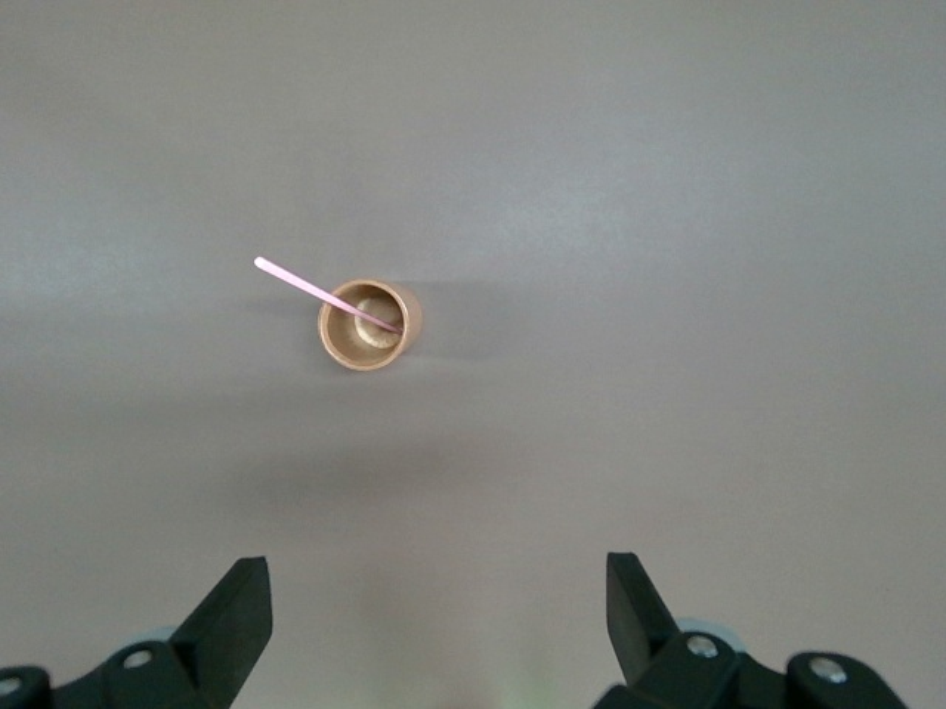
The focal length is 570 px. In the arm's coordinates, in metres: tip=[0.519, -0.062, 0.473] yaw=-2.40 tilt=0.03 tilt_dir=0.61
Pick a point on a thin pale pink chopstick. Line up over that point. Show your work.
Thin pale pink chopstick: at (333, 302)
Where the gripper would land: (476, 362)
Error right in the image ≈ -0.137 m
Error up in the image ≈ 0.071 m
Image right, in the arm's axes = (cos(yaw), sin(yaw)) = (cos(-2.40), sin(-2.40)) = (-0.737, -0.675)
Image up, in the arm's axes = (-sin(yaw), cos(yaw)) = (0.675, -0.737)
Move = error right · image right + error up · image up = -0.137 · (-0.737, -0.675) + 0.071 · (0.675, -0.737) = (0.149, 0.040) m
New position = tip + move = (0.519, -0.062) + (0.149, 0.040) = (0.668, -0.022) m
Length of the move = √(0.149² + 0.040²) = 0.154 m
Lined up before the move (within 0.02 m)? 0.154 ≥ 0.02, so no
